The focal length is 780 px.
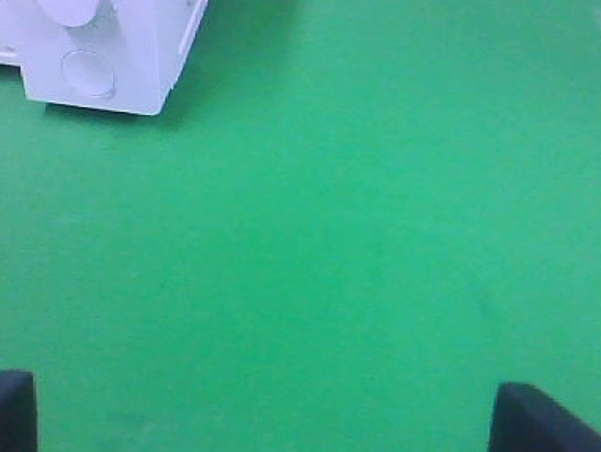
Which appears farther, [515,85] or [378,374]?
[515,85]

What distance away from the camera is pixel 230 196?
50.1cm

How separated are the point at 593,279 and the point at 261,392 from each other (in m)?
0.214

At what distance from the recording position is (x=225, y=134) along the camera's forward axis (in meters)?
0.541

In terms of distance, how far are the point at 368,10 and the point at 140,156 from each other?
25.5 cm

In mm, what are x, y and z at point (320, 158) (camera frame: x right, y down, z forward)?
(13, -46, 532)

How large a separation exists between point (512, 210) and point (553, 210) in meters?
0.027

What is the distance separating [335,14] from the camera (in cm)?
65.3

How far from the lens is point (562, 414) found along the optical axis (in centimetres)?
11.4

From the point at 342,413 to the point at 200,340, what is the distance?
0.280ft

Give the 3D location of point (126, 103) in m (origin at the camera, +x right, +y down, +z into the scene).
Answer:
(-0.115, -0.081, 0.518)

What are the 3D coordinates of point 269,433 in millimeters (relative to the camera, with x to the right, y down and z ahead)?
(-15, 103, 390)

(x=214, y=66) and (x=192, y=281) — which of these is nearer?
(x=192, y=281)

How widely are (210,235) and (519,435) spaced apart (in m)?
0.371

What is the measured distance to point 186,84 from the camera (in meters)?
0.575

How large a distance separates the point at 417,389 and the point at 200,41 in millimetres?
333

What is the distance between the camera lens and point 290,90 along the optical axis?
22.84 inches

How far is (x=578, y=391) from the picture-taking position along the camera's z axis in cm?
42.3

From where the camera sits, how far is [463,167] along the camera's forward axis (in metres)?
0.538

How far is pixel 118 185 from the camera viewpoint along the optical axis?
50.0 cm

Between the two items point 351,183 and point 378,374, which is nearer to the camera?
point 378,374
